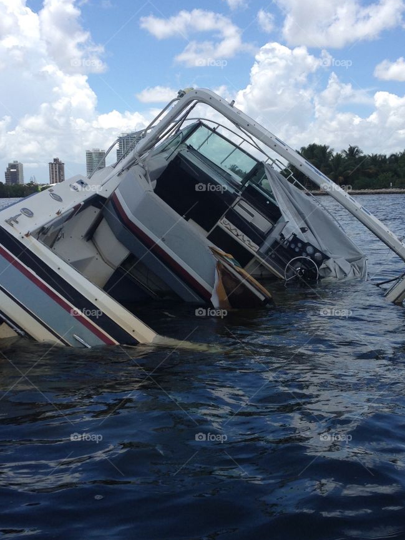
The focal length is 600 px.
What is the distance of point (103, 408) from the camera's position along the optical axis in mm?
5265

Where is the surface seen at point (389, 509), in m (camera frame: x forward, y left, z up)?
(3.58, -1.11, -1.42)

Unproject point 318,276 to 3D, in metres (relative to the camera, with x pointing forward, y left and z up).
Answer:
(11.13, -2.14, -0.11)

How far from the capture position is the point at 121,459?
428cm

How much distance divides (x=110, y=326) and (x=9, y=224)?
1.77m

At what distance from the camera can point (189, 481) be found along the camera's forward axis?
3949 millimetres

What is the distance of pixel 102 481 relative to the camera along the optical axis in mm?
3954

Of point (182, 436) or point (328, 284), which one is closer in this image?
point (182, 436)

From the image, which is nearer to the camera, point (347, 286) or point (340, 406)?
point (340, 406)

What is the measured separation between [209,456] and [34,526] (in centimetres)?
138

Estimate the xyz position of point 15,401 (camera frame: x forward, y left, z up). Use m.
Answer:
(5.42, 1.69, -1.18)

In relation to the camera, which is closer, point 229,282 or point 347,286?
point 229,282

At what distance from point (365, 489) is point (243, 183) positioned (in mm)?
7549

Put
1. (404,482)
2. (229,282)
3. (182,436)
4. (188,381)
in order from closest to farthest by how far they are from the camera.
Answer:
(404,482) → (182,436) → (188,381) → (229,282)

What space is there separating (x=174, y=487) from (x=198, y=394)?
1.81m

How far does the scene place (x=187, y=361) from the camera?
22.3 ft

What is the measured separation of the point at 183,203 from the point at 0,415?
593 centimetres

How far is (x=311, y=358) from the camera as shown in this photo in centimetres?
686

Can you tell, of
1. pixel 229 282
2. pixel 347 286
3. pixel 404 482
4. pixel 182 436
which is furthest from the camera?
pixel 347 286

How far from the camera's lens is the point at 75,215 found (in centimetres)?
885

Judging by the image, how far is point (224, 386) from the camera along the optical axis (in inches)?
233

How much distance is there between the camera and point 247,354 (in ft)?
23.2

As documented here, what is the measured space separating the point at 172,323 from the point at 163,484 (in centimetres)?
497
